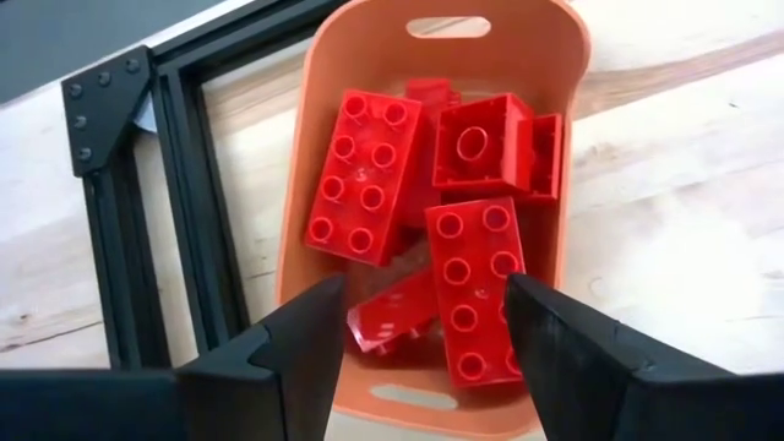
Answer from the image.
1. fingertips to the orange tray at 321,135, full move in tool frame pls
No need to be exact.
left: 4 cm, then up: 3 cm, then forward: 7 cm
